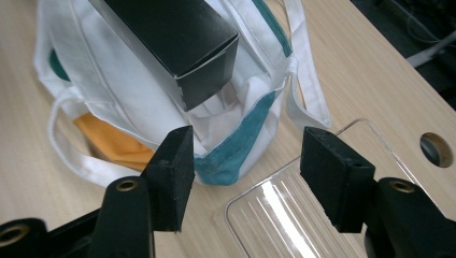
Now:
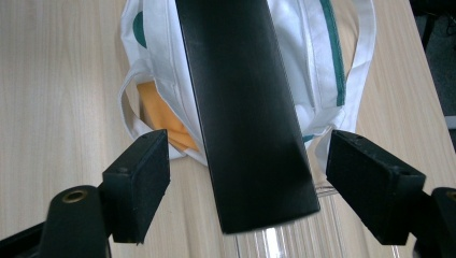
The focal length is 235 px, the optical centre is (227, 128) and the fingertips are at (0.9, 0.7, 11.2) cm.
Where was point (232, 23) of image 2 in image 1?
out of view
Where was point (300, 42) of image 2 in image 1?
[226, 15]
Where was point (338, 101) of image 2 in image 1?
[285, 52]
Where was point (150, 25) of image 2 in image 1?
[66, 55]
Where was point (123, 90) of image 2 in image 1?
[53, 126]
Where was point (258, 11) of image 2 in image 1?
out of view
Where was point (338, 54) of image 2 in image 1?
[266, 9]
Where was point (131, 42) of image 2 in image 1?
[52, 80]
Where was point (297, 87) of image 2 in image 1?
[243, 62]
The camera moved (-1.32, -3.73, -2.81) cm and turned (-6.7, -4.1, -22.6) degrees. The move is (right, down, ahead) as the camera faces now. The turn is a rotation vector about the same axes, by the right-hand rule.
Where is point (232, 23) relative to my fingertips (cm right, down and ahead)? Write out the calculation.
Same point in image 1: out of view, so can't triangulate
Estimated depth ≈ 11.8 cm
Right of the camera = (x - centre x) × depth / focal length = (232 - 227) × 11.8 / 235 = 0.3 cm
Down from the camera = (y - centre y) × depth / focal length = (23 - 128) × 11.8 / 235 = -5.3 cm
From the fingertips = (right, down, depth) - fingertips = (0.3, -5.3, 11.8) - (0.9, 0.7, 11.2) = (-0.6, -6.0, 0.6) cm
If I closed now, would that point be between the fingertips? no
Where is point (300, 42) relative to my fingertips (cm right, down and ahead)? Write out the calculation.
Same point in image 1: (226, 15)
Lens distortion: small
Without the rotation = (226, 15) rotated by (6.7, 4.1, 22.6) degrees = (295, -9)
Parallax in y = -9 - 42 = -51 px
Pixels from centre = -9 - 128 = -137 px
Depth = (focal length × move down - pixels from centre × move ahead) / parallax = (235 × (-3.73) - (-137) × (-2.81)) / (-51) = (-876.55 - 384.97) / (-51) = -1261.52 / (-51) = 24.7 cm
Right of the camera ≈ 7.7 cm
Down from the camera ≈ -9.2 cm
From the fingertips = (right, down, depth) - fingertips = (7.7, -9.2, 24.7) - (0.9, 0.7, 11.2) = (6.8, -9.9, 13.5) cm
If I closed now, would that point be between the fingertips? no
